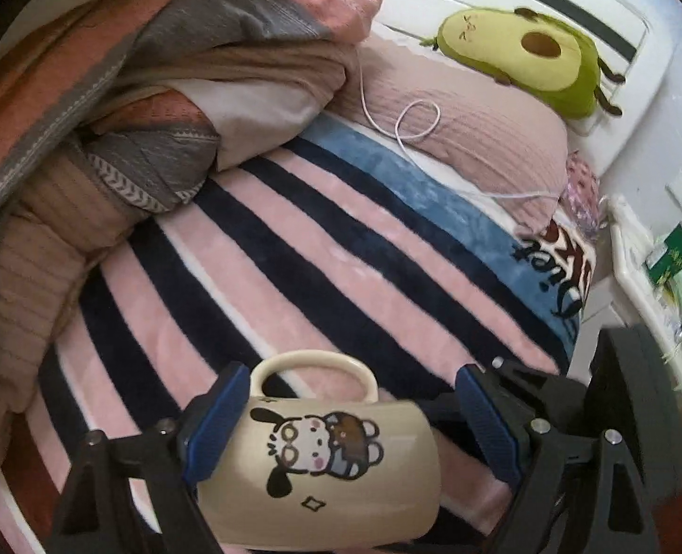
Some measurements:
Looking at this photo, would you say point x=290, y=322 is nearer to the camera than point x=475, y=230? yes
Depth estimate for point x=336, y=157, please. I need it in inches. 12.3
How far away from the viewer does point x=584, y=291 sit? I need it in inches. 10.9
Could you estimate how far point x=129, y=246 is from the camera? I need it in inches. 8.0
